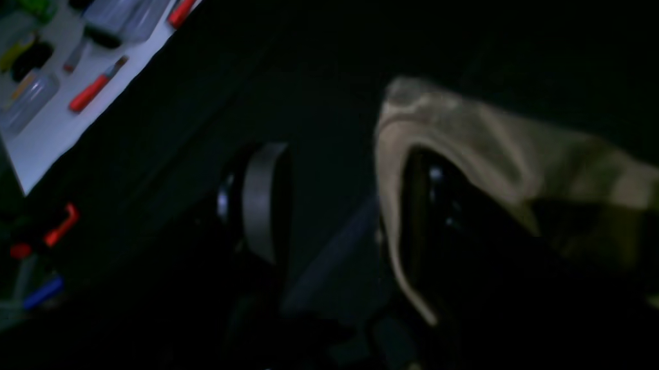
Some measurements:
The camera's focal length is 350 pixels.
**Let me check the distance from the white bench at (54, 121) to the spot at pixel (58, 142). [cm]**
Approximately 5.6 cm.

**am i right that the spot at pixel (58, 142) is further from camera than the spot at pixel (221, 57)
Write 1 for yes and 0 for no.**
1

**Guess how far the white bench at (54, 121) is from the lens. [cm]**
Approximately 57.1 cm.

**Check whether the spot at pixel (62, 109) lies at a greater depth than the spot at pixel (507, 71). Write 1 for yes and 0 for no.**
1

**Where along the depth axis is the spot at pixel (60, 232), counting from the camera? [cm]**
Approximately 44.2 cm.

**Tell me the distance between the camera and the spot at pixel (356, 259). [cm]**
Approximately 27.1 cm.

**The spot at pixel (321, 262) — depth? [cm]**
Approximately 28.2 cm.

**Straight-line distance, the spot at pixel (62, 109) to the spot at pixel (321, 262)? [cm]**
Approximately 55.1 cm.

